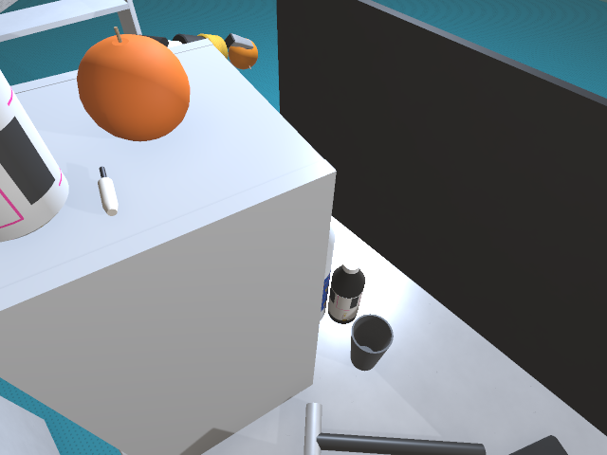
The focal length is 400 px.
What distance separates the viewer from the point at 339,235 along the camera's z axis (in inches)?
36.64

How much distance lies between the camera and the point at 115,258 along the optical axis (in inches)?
10.17

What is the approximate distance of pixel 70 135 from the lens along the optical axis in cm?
33.9

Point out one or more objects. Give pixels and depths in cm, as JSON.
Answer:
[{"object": "bottle", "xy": [346, 291], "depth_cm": 69.4}, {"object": "plug", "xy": [107, 193], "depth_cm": 28.2}, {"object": "cup", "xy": [370, 339], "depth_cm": 73.4}]

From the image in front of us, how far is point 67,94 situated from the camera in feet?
1.243

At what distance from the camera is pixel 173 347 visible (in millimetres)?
366

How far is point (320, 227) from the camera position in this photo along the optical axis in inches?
14.20

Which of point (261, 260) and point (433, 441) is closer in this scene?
point (261, 260)

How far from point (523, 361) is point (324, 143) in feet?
2.429

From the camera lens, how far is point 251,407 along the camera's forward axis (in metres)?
0.611

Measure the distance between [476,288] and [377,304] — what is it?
0.289 m

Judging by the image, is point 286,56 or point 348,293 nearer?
point 348,293

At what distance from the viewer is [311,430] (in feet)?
2.094

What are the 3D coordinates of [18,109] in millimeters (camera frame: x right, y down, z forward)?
(-170, -70, 236)

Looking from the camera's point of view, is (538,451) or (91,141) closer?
(91,141)

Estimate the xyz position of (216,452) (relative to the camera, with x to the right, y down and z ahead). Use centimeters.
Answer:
(-14.0, 36.4, 63.9)

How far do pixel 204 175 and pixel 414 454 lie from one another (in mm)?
569

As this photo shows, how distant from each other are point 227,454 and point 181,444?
115 mm
